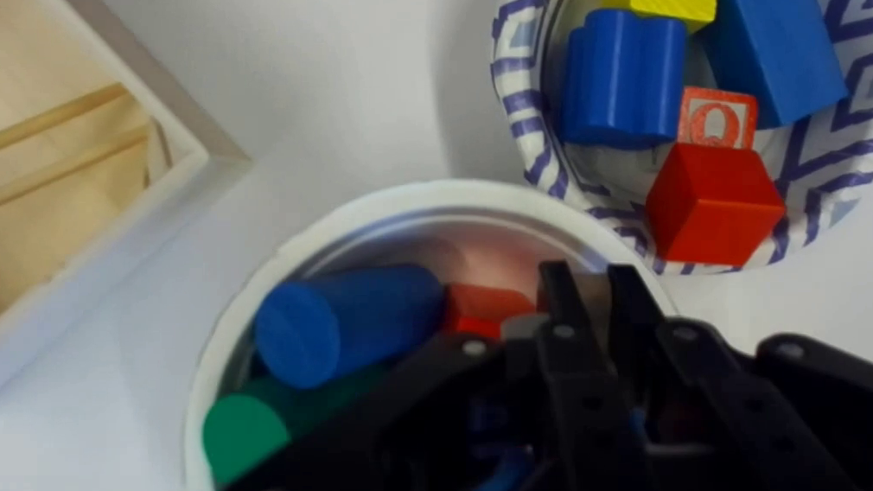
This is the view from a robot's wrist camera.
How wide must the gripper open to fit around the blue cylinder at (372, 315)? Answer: Around 2.7 cm
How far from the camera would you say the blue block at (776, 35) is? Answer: Around 21.9 cm
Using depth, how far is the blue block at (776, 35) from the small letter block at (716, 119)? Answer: Around 3.4 cm
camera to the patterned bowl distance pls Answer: Around 20.6 cm
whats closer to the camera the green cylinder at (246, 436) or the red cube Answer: The green cylinder
